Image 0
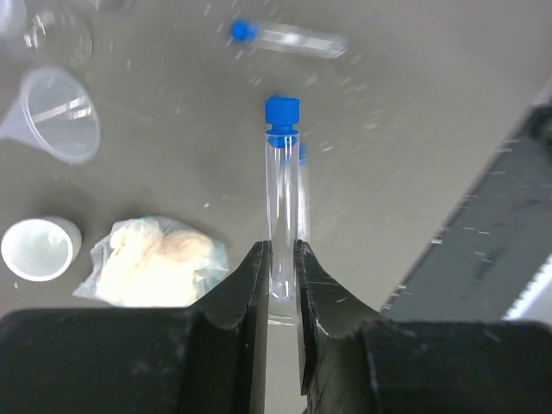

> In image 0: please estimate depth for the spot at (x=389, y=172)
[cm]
29.3cm.
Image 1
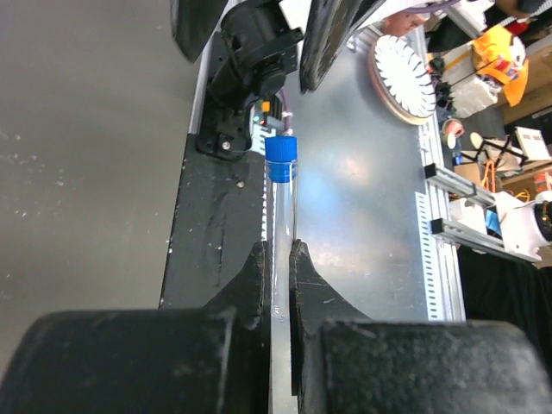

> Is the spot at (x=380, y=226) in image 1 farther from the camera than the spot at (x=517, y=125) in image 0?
Yes.
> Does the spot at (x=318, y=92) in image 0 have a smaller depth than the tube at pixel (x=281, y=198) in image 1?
No.
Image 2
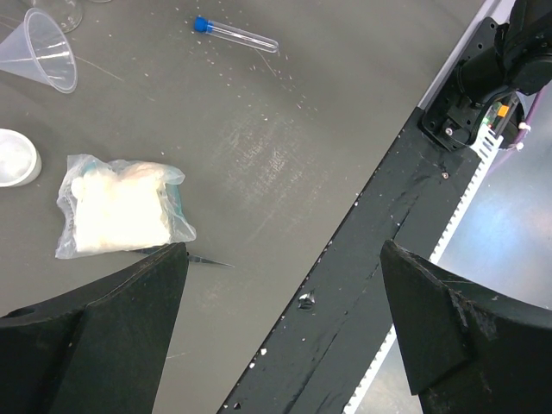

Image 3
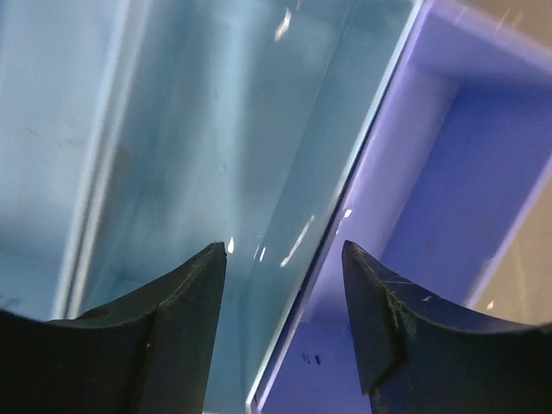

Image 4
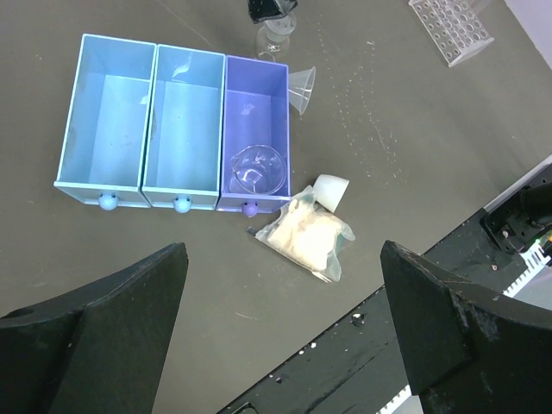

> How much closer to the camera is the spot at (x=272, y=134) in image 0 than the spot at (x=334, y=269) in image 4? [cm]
28.6cm.
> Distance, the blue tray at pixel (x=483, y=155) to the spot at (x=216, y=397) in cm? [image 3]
15.6cm.
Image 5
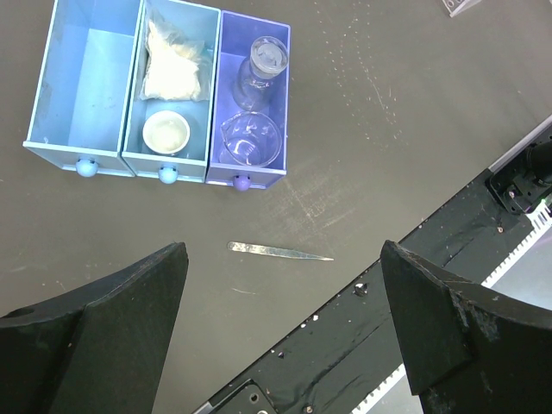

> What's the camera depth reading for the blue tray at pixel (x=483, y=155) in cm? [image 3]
15.3cm.
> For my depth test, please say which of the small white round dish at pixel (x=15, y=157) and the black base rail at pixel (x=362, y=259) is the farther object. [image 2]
The black base rail.
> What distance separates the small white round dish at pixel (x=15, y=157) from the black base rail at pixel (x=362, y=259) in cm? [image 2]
33.5cm.
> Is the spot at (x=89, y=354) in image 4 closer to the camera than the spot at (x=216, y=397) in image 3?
Yes.
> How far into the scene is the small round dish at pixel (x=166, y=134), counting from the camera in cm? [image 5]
34.5cm.
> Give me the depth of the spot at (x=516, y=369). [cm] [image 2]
6.2cm.
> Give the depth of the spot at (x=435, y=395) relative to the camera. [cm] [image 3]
6.3cm.
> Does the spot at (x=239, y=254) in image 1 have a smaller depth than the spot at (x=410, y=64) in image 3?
No.
